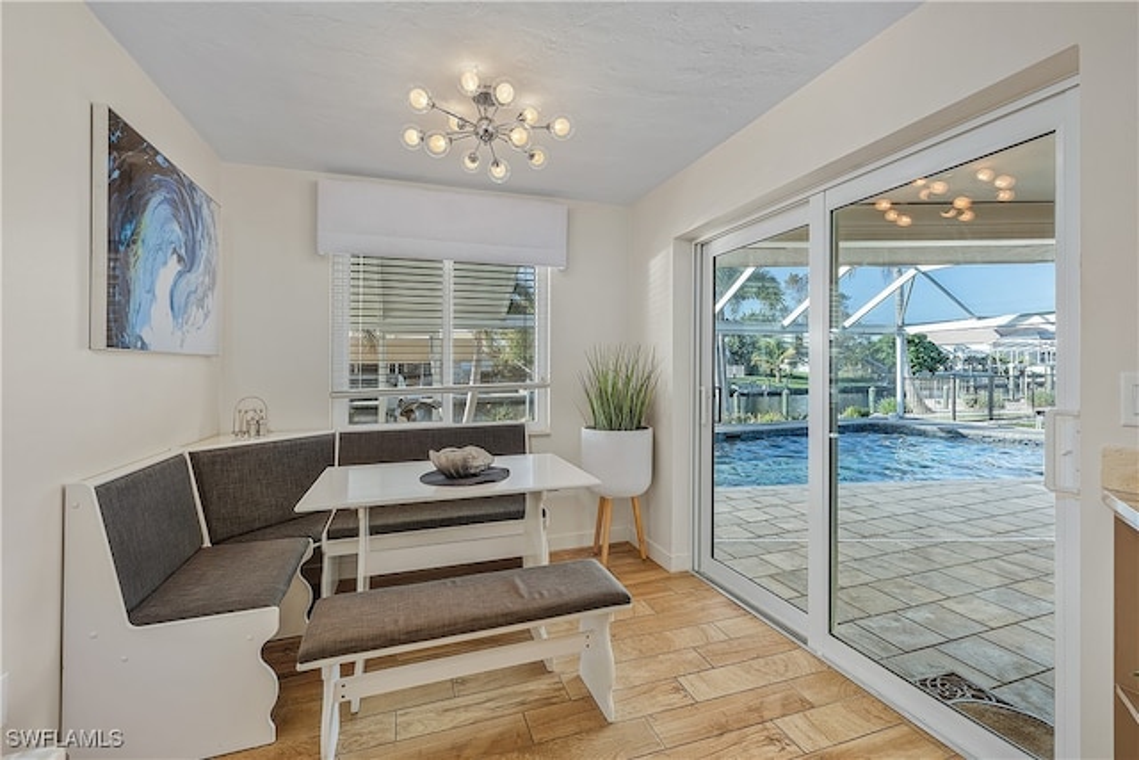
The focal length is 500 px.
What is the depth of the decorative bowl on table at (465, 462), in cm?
217.8
